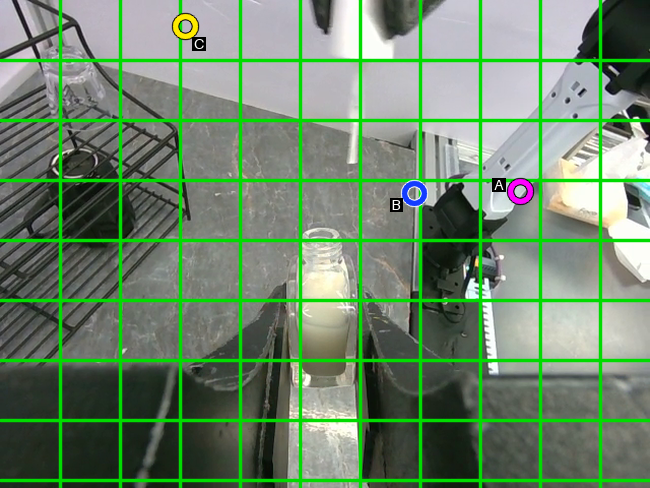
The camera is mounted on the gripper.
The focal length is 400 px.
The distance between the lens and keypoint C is 70.6 centimeters.
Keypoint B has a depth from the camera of 72.4 centimeters.
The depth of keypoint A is 48.2 centimeters.
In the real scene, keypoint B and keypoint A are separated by 25.6 centimeters, point to point.
